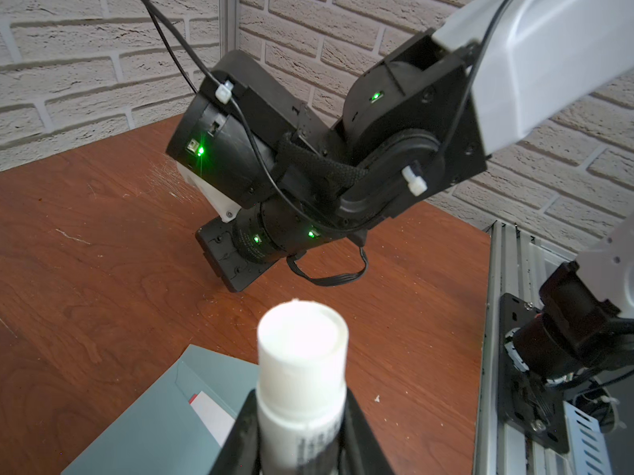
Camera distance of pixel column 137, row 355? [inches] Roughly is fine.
About 10 inches.
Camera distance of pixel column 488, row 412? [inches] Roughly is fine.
About 13 inches.
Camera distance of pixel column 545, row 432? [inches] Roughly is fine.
About 12 inches.
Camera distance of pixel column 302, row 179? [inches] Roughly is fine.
About 7 inches.
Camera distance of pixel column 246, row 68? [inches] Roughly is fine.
About 6 inches.
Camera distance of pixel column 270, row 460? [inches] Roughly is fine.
About 3 inches.
